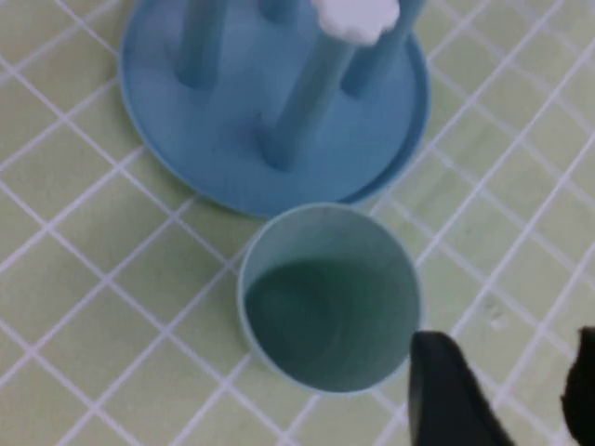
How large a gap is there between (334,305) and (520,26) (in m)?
0.282

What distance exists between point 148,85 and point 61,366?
186mm

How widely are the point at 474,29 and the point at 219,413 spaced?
34.2 cm

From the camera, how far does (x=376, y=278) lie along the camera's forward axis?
317mm

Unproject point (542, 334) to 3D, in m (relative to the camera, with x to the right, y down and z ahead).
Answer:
(0.156, 0.068, 0.366)

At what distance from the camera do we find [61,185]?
0.351 m

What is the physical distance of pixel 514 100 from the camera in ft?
1.407

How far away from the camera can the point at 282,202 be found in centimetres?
36.7

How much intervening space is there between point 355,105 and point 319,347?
0.172m

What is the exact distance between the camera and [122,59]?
0.374 metres

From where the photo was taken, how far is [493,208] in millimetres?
393

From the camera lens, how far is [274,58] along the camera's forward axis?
1.325 feet

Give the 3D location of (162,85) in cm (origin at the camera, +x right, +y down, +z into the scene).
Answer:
(-9.2, -9.5, 38.1)

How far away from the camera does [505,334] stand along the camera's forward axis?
362 mm

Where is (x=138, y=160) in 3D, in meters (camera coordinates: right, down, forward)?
(-0.104, -0.043, 0.364)

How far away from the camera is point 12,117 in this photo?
1.187 feet

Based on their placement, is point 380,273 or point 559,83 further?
point 559,83

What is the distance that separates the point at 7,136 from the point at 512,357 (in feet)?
1.133

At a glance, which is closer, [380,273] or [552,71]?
[380,273]

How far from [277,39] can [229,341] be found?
0.218 meters
